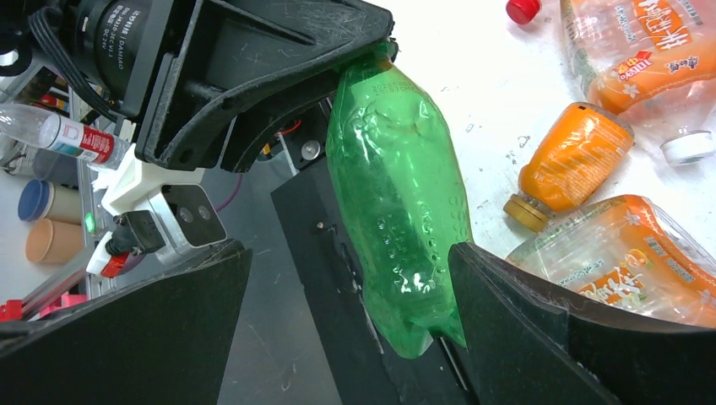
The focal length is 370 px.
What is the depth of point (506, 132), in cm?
39.5
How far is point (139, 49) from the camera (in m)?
0.162
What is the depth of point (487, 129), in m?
0.405
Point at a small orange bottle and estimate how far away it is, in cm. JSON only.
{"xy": [588, 143], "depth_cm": 30.5}
